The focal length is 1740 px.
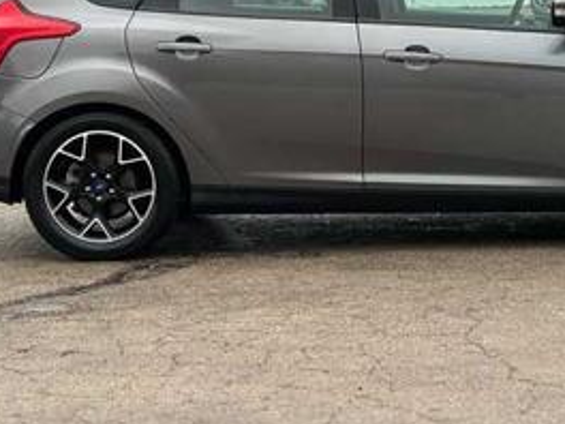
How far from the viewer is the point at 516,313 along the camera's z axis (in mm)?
6523

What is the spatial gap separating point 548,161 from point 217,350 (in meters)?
2.13

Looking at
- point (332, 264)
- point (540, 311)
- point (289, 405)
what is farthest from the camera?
point (332, 264)

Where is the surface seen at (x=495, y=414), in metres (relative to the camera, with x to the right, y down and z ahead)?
(0.63, 0.60, 5.21)

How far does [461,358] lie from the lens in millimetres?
5894

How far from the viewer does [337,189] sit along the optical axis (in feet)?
25.5

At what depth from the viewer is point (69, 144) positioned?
786 cm

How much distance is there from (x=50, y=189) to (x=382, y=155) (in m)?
1.49

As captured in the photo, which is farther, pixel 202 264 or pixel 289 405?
pixel 202 264

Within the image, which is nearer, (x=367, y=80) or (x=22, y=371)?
(x=22, y=371)

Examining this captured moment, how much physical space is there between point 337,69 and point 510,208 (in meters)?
0.99

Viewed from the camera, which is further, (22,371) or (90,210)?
(90,210)

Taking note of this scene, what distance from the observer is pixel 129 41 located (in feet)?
25.6

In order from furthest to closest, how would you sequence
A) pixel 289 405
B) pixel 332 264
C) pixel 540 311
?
pixel 332 264, pixel 540 311, pixel 289 405

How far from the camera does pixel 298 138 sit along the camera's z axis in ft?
25.5

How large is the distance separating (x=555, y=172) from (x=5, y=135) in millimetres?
2447

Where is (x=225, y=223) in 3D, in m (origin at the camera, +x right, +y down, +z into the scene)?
(-0.29, 0.06, 8.96)

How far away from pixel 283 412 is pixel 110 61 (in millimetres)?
2843

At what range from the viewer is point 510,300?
22.2 ft

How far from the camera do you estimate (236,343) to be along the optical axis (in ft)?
20.6

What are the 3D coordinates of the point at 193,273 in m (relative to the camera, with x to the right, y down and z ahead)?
(-0.38, 0.26, 7.67)

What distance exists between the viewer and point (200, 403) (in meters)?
5.51

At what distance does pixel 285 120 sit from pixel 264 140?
0.43 feet
